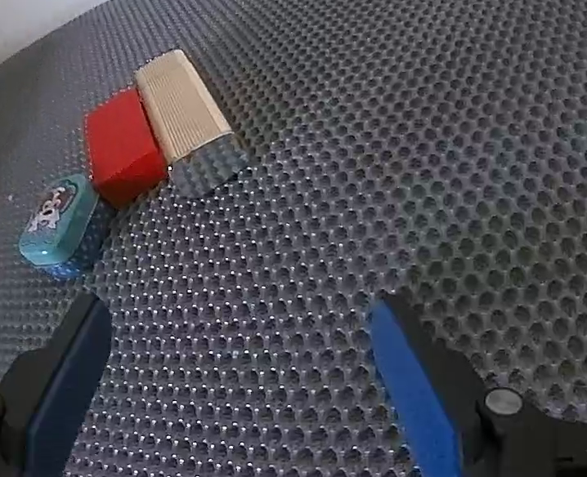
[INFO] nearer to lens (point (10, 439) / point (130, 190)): Point (10, 439).
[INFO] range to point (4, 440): 7 centimetres.
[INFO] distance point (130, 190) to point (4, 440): 19 centimetres.
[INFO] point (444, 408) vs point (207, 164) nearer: Point (444, 408).
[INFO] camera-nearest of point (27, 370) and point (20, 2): Point (27, 370).
